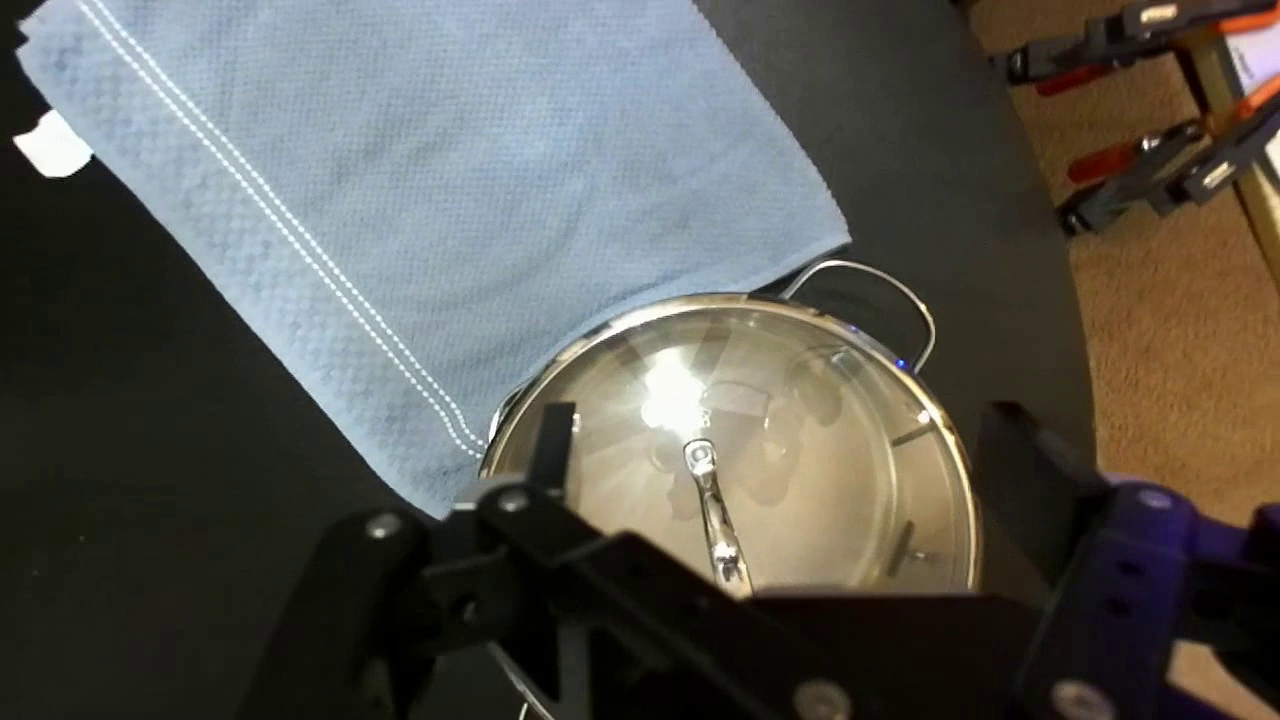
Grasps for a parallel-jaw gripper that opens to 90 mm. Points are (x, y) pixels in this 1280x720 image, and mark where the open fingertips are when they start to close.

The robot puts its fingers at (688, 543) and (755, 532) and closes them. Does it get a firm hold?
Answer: Yes

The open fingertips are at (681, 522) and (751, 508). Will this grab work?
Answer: Yes

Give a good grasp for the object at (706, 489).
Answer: [[674, 509], [746, 489]]

